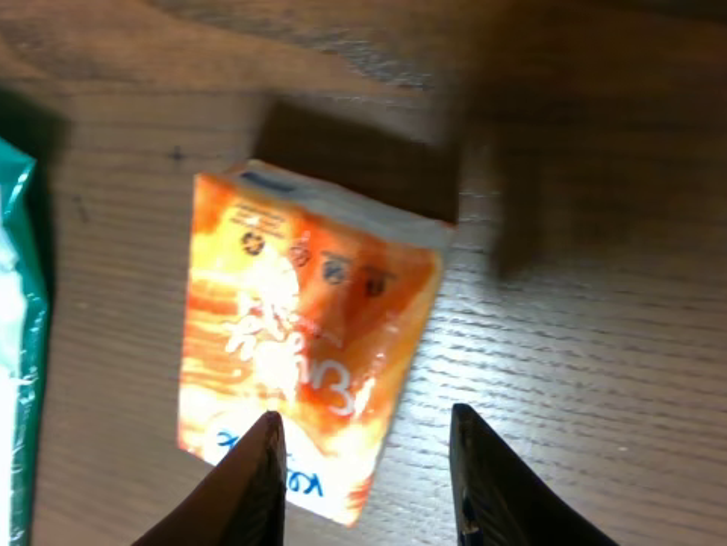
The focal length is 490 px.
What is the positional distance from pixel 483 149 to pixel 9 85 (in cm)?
12.3

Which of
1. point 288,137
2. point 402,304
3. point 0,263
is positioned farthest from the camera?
point 0,263

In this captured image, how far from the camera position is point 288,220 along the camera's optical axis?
0.091 m

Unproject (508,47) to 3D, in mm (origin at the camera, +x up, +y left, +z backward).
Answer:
(43, -27, -93)

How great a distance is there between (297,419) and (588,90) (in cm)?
8.7

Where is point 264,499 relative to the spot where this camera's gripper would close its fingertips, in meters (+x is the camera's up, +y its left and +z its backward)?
(-0.001, 0.014, 0.018)

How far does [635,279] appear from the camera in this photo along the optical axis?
0.338ft

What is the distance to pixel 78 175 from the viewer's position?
0.433 ft

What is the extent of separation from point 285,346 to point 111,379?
0.309 feet

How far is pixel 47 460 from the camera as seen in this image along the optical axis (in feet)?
0.624

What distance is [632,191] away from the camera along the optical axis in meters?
0.097

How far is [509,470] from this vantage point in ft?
0.223

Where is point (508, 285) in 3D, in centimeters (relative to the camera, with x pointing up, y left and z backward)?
(-0.3, -3.3, -11.1)

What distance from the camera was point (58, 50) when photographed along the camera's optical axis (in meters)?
0.119

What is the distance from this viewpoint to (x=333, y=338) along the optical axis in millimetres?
95

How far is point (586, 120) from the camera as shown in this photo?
9.4 cm

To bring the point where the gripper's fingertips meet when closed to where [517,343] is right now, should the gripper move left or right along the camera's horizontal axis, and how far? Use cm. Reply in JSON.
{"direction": "right", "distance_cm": 3.8}

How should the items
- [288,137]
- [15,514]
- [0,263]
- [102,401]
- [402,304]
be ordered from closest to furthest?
[402,304], [288,137], [0,263], [102,401], [15,514]

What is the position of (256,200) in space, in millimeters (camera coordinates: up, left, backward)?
(14, 20, -92)

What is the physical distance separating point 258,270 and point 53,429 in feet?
0.464

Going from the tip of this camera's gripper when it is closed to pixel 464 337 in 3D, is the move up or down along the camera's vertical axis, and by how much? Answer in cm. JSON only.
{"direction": "up", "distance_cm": 1.9}

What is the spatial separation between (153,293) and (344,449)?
7.5 cm

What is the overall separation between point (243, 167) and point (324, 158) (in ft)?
0.060

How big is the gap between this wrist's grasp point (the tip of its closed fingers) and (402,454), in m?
0.049

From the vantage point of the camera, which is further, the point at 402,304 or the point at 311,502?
the point at 311,502

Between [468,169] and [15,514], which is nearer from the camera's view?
[468,169]
